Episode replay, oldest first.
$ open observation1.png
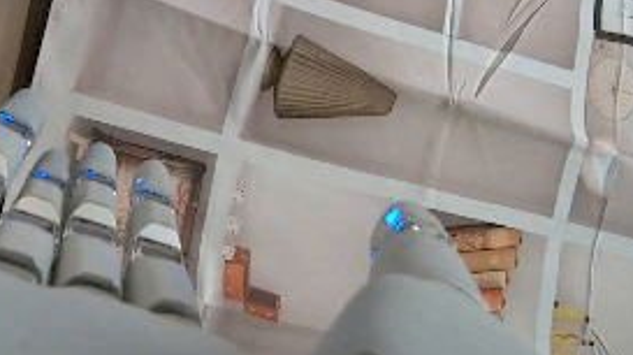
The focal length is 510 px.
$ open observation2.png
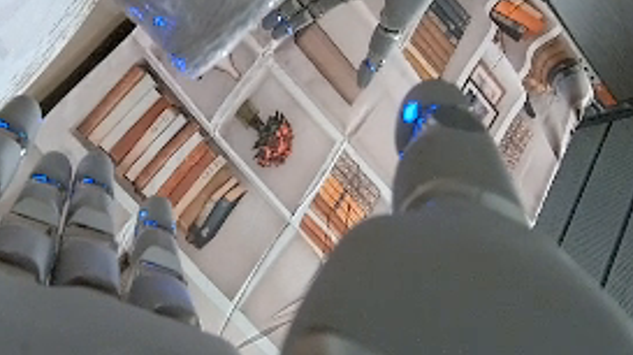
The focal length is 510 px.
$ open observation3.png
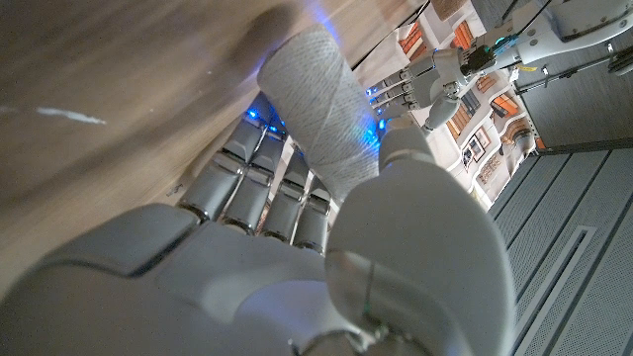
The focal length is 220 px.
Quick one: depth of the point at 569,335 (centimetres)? 105.6cm.
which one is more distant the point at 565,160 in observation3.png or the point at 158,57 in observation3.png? The point at 565,160 in observation3.png is further.
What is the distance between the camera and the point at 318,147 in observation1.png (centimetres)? Roughly 52.8cm.
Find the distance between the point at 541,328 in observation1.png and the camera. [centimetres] Looks like 60.7cm.
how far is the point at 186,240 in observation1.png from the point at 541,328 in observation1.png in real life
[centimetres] My estimate is 38.0cm.
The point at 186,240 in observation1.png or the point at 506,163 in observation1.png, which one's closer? That's the point at 186,240 in observation1.png.
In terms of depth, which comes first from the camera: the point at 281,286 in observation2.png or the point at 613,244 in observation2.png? Closer: the point at 281,286 in observation2.png
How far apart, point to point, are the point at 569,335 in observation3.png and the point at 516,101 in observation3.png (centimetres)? Around 106.9cm.
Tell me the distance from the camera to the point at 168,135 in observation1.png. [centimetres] It's 46.6cm away.
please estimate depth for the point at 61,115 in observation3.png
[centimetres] Looks like 6.8cm.
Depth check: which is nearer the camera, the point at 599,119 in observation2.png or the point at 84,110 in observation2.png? It looks like the point at 84,110 in observation2.png is nearer.
